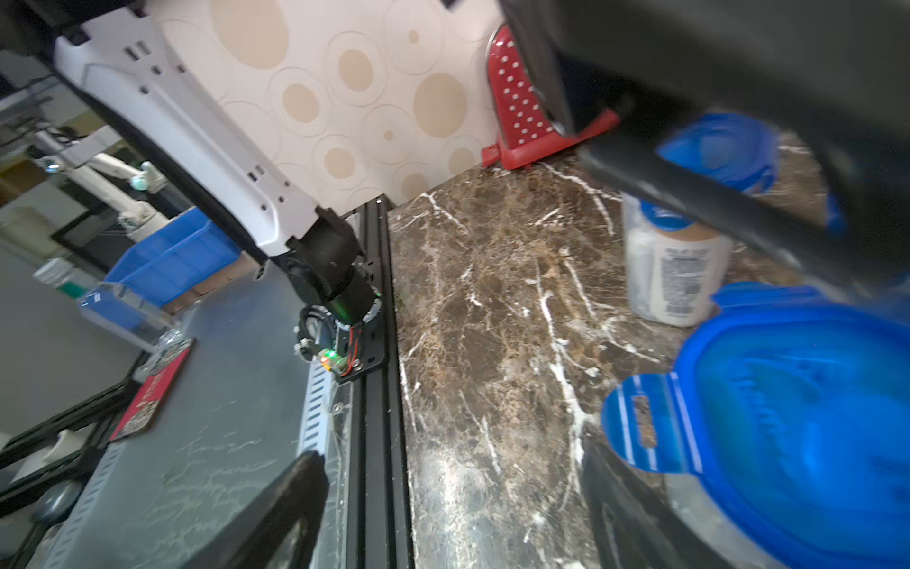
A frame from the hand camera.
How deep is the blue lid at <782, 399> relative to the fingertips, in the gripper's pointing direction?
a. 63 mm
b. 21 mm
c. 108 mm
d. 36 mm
b
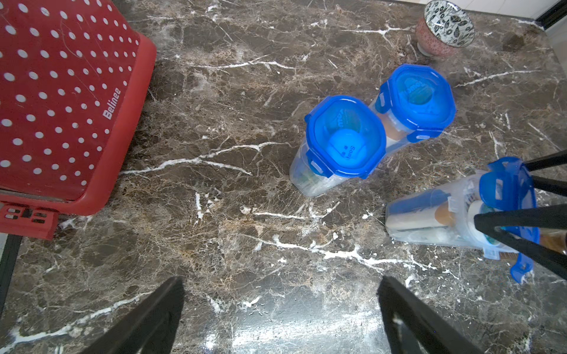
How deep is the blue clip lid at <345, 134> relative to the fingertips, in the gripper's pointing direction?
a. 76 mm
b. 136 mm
b
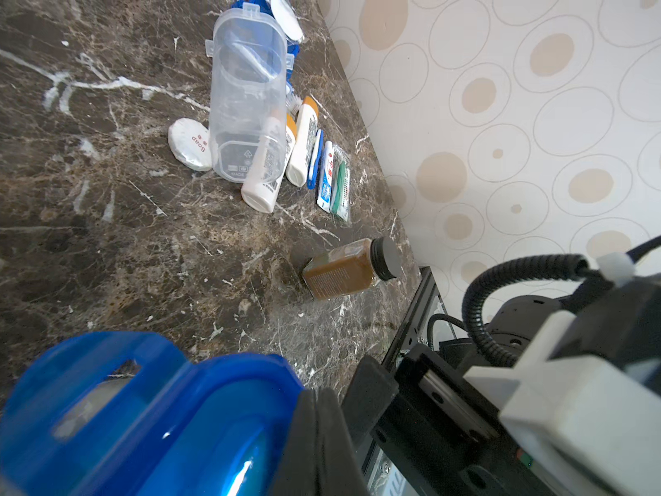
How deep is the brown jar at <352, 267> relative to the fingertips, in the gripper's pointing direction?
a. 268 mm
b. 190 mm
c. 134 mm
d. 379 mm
b
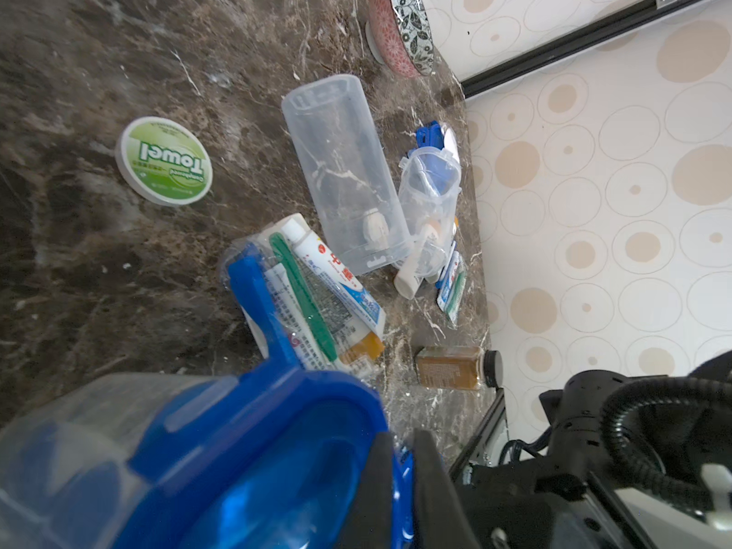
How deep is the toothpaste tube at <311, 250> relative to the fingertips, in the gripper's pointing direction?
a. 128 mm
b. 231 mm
a
